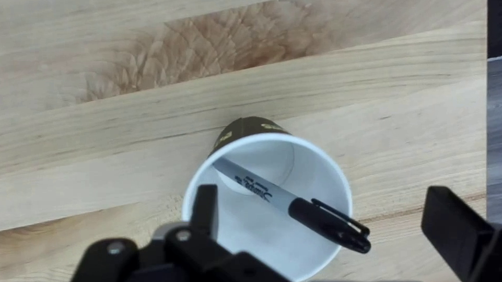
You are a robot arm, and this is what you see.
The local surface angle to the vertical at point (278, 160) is 82 degrees.
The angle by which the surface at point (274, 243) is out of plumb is 9 degrees.
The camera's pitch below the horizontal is 74 degrees.
